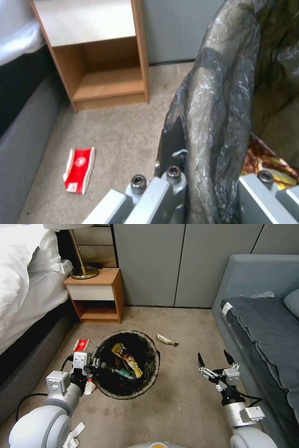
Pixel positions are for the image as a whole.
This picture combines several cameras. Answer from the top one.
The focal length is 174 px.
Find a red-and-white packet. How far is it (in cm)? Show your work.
Pixel: (78, 170)
Endpoints: (66, 165), (91, 172)
Size in the image = √((91 − 66)² + (172 − 165)²) = 26 px
Physical size ≈ 10.5 cm
Distance = focal length × physical size ÷ size in the image = 174 × 10.5 ÷ 26 = 70.3 cm
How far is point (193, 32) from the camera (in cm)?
103.2
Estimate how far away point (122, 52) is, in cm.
107.3
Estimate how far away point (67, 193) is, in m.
0.635
